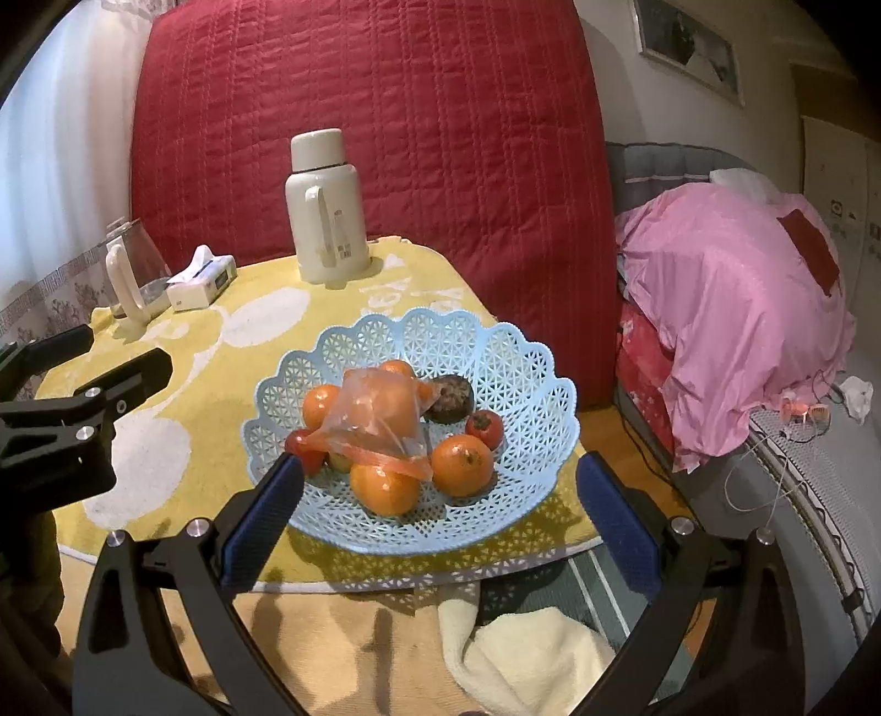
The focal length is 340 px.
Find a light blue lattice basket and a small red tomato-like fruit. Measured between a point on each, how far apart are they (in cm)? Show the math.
Light blue lattice basket: at (509, 371), depth: about 26.4 cm
Small red tomato-like fruit: at (484, 423), depth: about 21.9 cm
Offset in the image plane: about 4.2 cm
Depth offset = 26.4 - 21.9 = 4.5 cm
Total distance = sqrt(offset in the image plane^2 + depth offset^2) = sqrt(4.2^2 + 4.5^2) = 6.2 cm
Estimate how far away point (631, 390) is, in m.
1.090
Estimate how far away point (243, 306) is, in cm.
45.8
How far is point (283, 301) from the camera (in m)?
0.454
